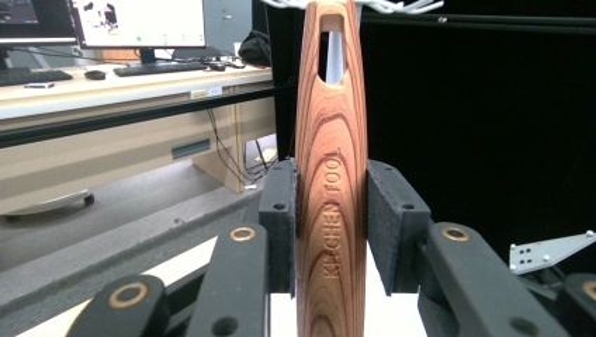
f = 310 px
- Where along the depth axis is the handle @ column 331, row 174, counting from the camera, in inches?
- 3.7 in.
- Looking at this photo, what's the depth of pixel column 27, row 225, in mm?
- 1554 mm.
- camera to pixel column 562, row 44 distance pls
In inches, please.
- 31.8 in.
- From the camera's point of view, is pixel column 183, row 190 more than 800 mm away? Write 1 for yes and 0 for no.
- 1
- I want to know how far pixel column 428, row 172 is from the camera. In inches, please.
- 47.6 in.
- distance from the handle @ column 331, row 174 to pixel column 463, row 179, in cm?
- 118.3 cm.
